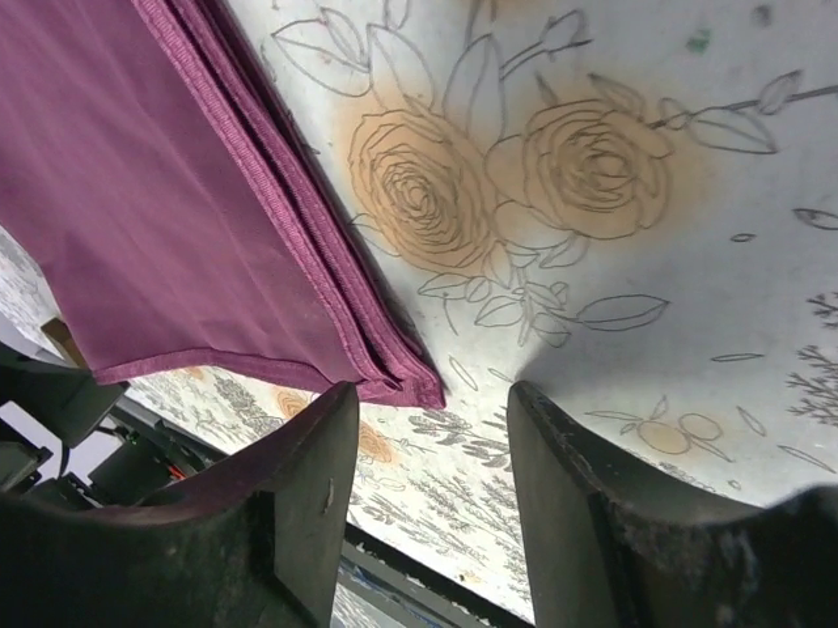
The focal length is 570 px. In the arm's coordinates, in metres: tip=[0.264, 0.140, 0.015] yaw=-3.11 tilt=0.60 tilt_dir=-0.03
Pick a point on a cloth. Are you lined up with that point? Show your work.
Cloth: at (151, 192)
Where the gripper would land if lowered vertically: (460, 357)
Offset right in the image: about -0.126 m
Offset up in the image: about 0.007 m
Image right, in the arm's axes = (cos(yaw), sin(yaw)) = (cos(-3.11), sin(-3.11)) = (-1.000, -0.032)
Image up, in the arm's axes = (-sin(yaw), cos(yaw)) = (0.032, -1.000)
Move = offset right * image right + offset up * image up = -0.126 * (-1.000, -0.032) + 0.007 * (0.032, -1.000) = (0.126, -0.003) m
Target = tip + move = (0.264, 0.140) + (0.126, -0.003) = (0.390, 0.137) m
Length of the move = sqrt(0.126^2 + (-0.003)^2) = 0.126 m
Lined up (within 0.02 m)? 0.126 >= 0.02, so no
